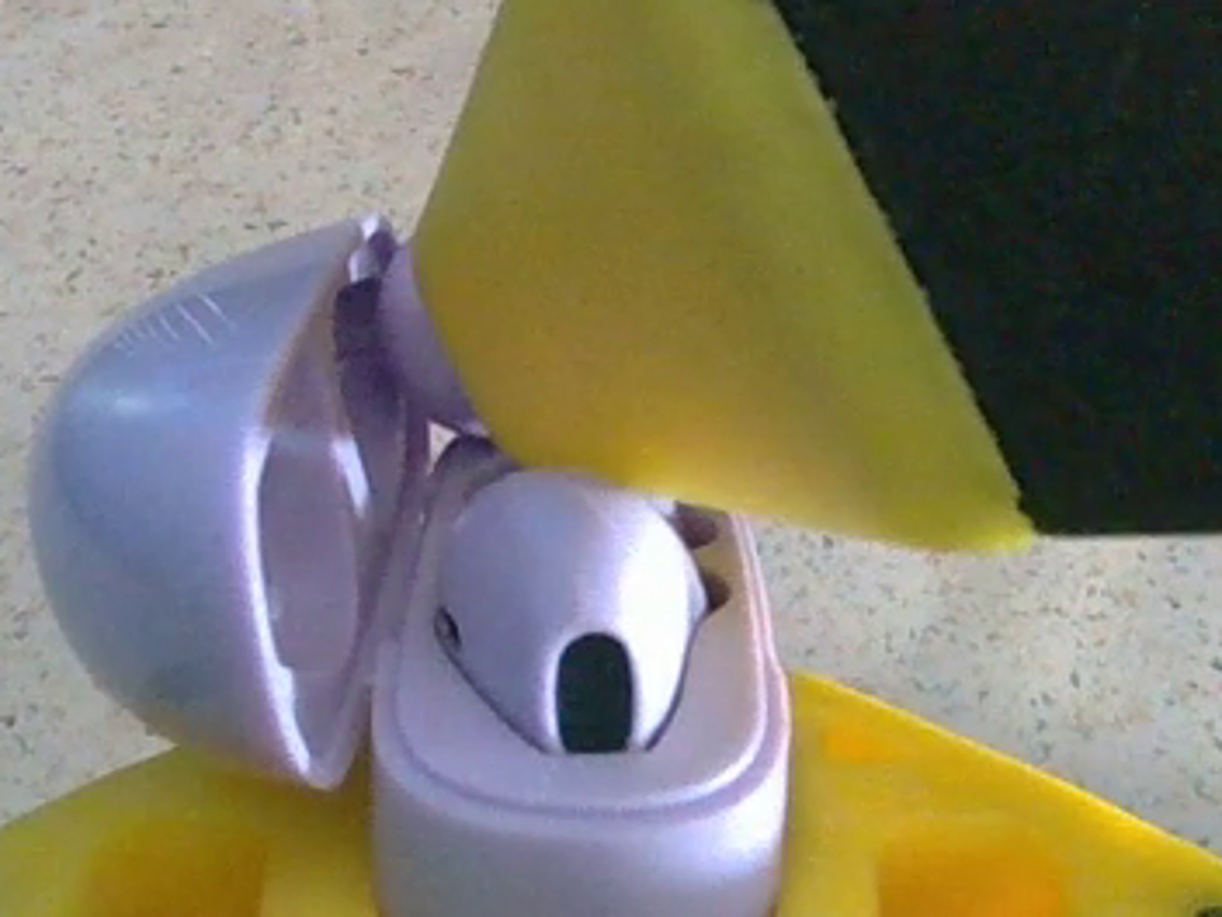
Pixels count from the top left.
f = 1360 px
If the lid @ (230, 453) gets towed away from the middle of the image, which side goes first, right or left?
left

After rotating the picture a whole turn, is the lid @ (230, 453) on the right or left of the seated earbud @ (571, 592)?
left

